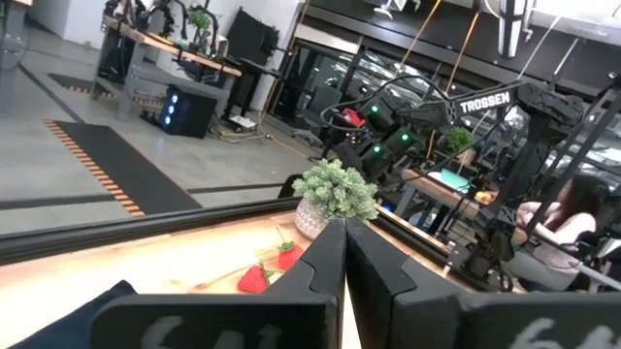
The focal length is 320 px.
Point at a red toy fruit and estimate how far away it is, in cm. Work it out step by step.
Pixel: (253, 284)
Edges: (240, 279), (267, 279)
Size in the image = 267 - 240 = 27 px
True size ≈ 3.2 cm
Depth = focal length × true size / size in the image = 320 × 3.2 / 27 = 37.9 cm
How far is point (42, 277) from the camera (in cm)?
27.4
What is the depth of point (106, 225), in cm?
34.6
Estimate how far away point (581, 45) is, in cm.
369.3
